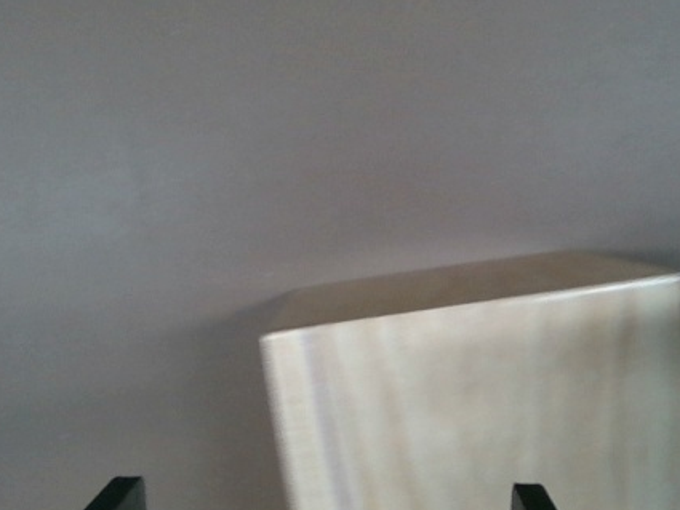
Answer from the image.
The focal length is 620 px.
The camera depth at the surface at (231,363) is 0.59 metres.
The surface at (231,363) and the surface at (88,406) are 0.15 metres apart.
Relative to the camera, the surface at (189,133) sits at a depth of 0.58 metres.
In camera coordinates, the surface at (88,406) has a depth of 0.60 metres.
The surface at (517,371) sits 0.37 metres from the camera.
